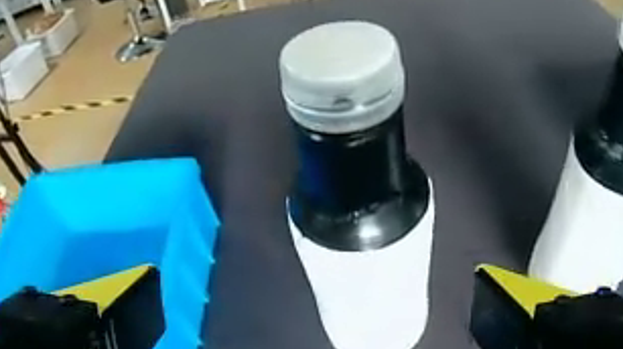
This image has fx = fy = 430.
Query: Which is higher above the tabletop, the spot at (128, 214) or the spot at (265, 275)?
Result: the spot at (128, 214)
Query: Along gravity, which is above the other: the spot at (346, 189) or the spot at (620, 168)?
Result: the spot at (346, 189)
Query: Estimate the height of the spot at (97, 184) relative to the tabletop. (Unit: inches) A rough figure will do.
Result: 2 inches
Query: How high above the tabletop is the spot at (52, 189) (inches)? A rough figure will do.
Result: 2 inches
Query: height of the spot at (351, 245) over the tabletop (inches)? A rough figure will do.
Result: 5 inches
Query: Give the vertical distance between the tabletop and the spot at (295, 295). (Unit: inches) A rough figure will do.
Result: 0 inches
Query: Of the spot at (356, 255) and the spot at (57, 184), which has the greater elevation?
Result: the spot at (356, 255)
